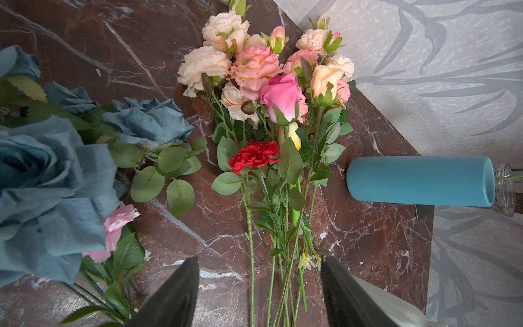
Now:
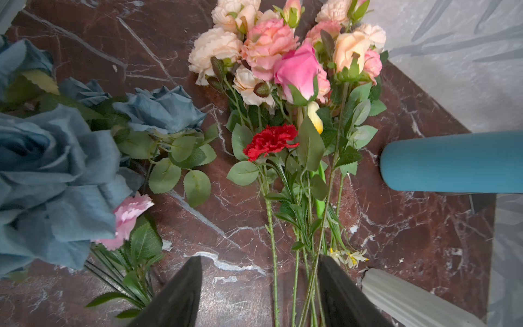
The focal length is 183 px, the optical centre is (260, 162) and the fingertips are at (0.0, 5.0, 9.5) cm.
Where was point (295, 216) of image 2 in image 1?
[273, 224]
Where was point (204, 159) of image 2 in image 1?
[189, 168]
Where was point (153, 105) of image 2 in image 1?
[145, 118]
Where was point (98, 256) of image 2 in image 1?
[80, 269]
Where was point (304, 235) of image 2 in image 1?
[281, 241]
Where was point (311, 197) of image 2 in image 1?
[288, 207]
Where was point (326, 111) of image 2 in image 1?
[304, 130]
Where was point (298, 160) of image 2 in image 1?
[278, 173]
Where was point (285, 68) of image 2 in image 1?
[271, 93]
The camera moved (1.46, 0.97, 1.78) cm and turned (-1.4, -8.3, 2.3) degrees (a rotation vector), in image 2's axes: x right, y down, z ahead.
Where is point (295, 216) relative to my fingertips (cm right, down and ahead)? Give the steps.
In image 1: (273, 224)
Lens distortion: small
Corrected for the turn = (273, 224) rotated by (1.4, 8.3, -2.3) degrees = (302, 219)
Disparity in x = 302 - 295 = 7 px, too small to triangulate
Depth by eye ≈ 27.8 cm
Right of the camera ≈ 5.4 cm
Down from the camera ≈ 7.6 cm
Offset = (right, down, depth) - fingertips = (5.4, 7.6, 27.8) - (0.0, 5.0, 9.5) = (5.4, 2.6, 18.3) cm
Between the fingers? no
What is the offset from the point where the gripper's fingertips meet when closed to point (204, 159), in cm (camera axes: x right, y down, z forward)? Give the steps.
In image 1: (189, 168)
Lens distortion: small
Corrected for the turn = (189, 168) rotated by (1.4, 8.3, -2.3) degrees = (218, 166)
Disparity in x = 218 - 204 = 14 px
Pixels from centre = 218 - 260 = -42 px
Depth = (focal length × move right - pixels from centre × move ahead) / disparity = (183 × 1.46 - (-42) × 1.78) / 14 = (267.18 - (-74.76)) / 14 = 341.94 / 14 = 24.4 cm
Right of the camera = (x - centre x) × depth / focal length = (204 - 260) × 24.4 / 183 = -7.5 cm
Down from the camera = (y - centre y) × depth / focal length = (159 - 162) × 24.4 / 183 = -0.4 cm
Offset = (right, down, depth) - fingertips = (-7.5, -0.4, 24.4) - (0.0, 5.0, 9.5) = (-7.5, -5.4, 14.9) cm
Between the fingers? no
